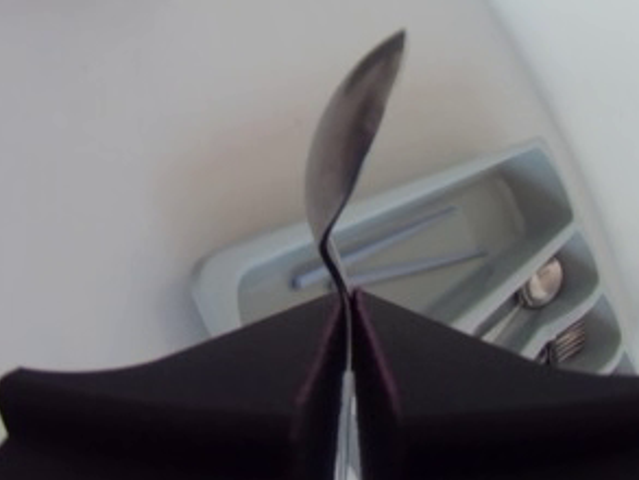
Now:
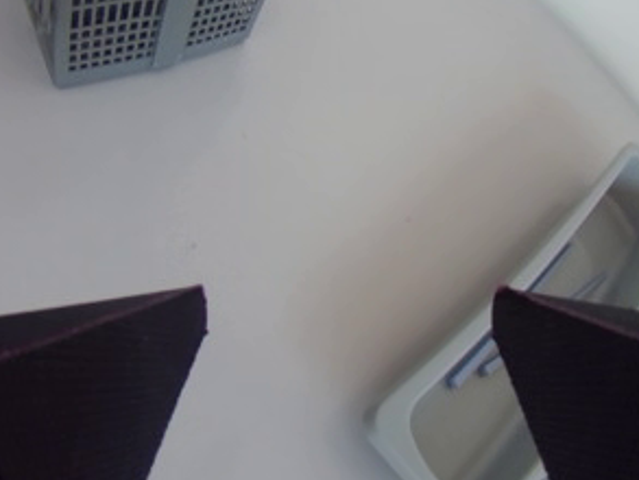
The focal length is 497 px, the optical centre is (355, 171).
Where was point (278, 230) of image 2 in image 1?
[167, 82]
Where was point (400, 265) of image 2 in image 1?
[275, 155]
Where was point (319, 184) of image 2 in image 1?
[221, 60]
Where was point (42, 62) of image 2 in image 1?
out of view
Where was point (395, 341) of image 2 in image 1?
[249, 221]
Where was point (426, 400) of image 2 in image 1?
[262, 283]
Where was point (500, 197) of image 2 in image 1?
[394, 140]
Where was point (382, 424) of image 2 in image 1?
[207, 280]
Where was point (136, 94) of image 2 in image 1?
out of view
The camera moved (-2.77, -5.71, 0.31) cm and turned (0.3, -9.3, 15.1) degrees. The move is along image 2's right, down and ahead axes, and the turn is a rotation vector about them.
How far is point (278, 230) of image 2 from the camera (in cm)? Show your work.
In image 1: (167, 82)
Lens distortion: too large to triangulate
Estimated depth ~ 26.9 cm
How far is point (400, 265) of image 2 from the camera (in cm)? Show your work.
In image 1: (275, 155)
Lens distortion: small
Without the rotation = (275, 155) rotated by (-0.3, 9.3, -15.1) degrees = (354, 168)
Shift in y = 168 - 265 = -97 px
Pixels from centre = 168 - 171 = -3 px
Depth = (focal length * move down - pixels from centre * move ahead) / shift = (497 * (-5.71) - (-3) * 0.31) / (-97) = (-2837.87 - (-0.93)) / (-97) = -2836.94 / (-97) = 29.2 cm
